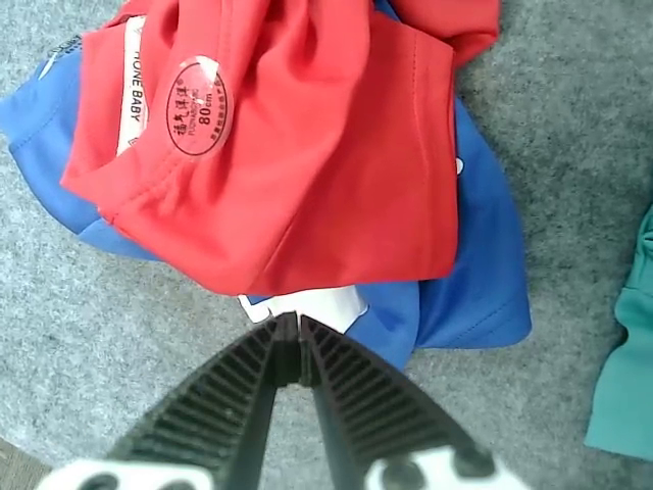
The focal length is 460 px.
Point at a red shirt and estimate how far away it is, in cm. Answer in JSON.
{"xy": [297, 153], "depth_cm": 16.0}
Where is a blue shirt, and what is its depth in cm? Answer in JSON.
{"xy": [469, 296], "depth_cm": 21.8}
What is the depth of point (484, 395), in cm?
25.4
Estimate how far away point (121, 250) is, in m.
0.20
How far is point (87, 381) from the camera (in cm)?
29.1
